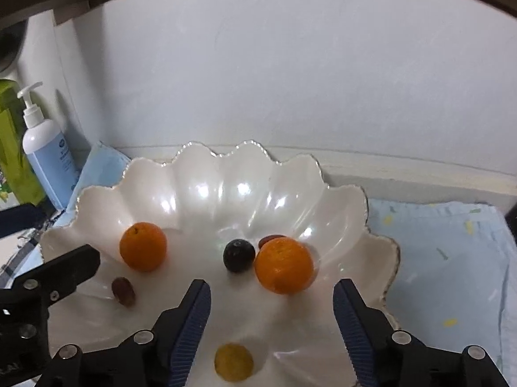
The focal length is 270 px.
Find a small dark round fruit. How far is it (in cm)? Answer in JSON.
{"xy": [239, 252], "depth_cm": 22.1}
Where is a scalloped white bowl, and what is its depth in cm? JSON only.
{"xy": [205, 198], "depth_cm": 27.7}
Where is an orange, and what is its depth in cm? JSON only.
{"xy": [143, 242], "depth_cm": 21.8}
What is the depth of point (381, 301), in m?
0.149
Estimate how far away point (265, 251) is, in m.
0.208
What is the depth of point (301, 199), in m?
0.246
